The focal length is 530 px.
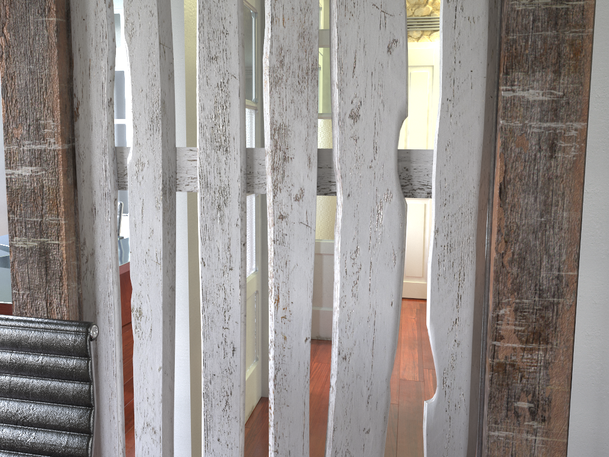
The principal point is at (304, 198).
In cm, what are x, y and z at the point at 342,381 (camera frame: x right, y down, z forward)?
(10, 47, 136)

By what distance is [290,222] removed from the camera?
134 cm

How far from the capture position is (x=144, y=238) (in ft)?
4.68

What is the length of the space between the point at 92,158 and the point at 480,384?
3.82ft

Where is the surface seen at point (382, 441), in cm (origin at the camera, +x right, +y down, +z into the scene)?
(20, 62, 135)

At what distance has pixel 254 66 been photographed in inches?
105

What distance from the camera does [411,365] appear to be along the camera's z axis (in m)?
3.38

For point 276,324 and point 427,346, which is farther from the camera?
point 427,346

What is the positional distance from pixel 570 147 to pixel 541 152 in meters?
0.06

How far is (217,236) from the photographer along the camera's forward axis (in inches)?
54.5

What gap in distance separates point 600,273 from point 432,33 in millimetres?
3776

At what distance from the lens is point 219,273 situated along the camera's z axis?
139 centimetres

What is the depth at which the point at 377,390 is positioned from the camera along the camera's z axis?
134 centimetres

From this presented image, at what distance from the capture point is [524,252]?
1197 millimetres

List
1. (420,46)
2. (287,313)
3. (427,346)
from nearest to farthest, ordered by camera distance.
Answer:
(287,313), (427,346), (420,46)

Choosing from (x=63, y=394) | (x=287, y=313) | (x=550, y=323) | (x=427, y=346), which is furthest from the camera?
(x=427, y=346)

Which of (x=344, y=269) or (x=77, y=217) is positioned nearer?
(x=344, y=269)

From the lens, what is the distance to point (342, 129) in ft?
4.24

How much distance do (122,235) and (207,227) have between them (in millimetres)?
3887

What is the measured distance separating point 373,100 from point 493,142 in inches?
11.8

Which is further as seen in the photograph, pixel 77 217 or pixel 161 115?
pixel 77 217

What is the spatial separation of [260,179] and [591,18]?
0.83 metres

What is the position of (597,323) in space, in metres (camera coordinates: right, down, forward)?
(0.66, 0.28, 1.18)
